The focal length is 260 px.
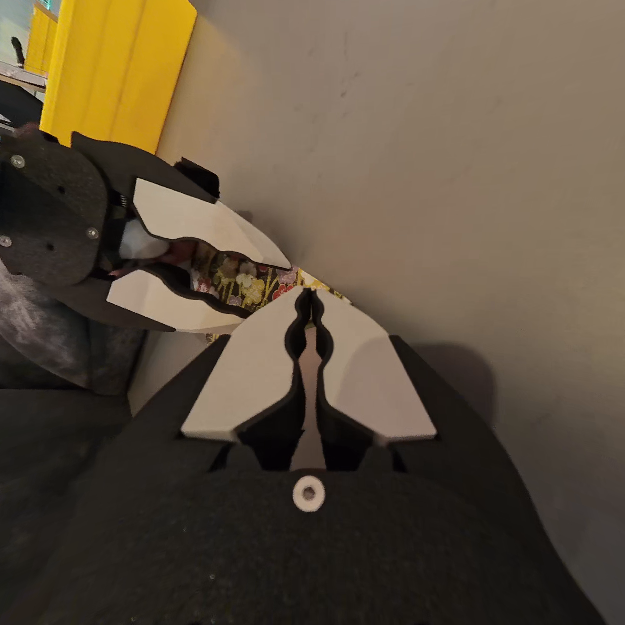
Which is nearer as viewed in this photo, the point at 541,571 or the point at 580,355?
the point at 541,571

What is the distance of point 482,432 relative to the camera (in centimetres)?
6.4

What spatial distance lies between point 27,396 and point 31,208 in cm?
27.6

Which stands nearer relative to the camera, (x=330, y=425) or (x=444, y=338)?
(x=330, y=425)

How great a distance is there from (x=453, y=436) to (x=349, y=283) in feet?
0.31

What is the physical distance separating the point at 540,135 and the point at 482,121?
0.076 ft

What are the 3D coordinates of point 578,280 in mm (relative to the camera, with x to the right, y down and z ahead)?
(88, -11, 87)

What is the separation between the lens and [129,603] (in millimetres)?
37

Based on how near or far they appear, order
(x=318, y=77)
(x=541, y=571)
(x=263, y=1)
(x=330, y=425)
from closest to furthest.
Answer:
(x=541, y=571) → (x=330, y=425) → (x=318, y=77) → (x=263, y=1)

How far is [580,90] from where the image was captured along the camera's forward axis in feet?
0.30

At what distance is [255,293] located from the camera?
193 millimetres

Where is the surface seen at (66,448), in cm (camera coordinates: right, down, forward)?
(-26.8, 14.8, 28.6)

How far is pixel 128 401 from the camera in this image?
1.098 ft

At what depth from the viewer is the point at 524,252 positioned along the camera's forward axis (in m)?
0.10

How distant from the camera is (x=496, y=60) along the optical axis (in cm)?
10.9

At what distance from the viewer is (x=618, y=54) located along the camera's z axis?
0.09 metres

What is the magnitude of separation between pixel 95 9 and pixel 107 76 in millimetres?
51

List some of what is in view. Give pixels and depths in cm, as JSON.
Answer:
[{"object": "yellow panel", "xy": [111, 67], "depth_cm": 29.5}]
